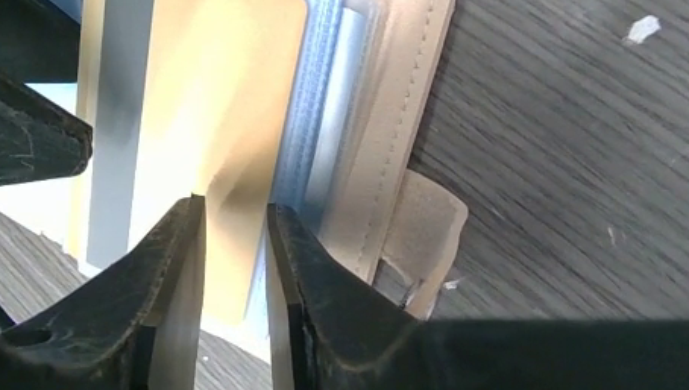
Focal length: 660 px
| the surface at (525, 276) depth estimate | 13.9 centimeters |
| measured depth of the surface at (50, 260) | 20.3 centimeters |
| the surface at (437, 143) camera depth | 13.7 centimeters |
| the surface at (542, 302) z distance from camera | 14.0 centimeters |
| the surface at (437, 143) ↔ the surface at (674, 111) distance | 4.1 centimeters |
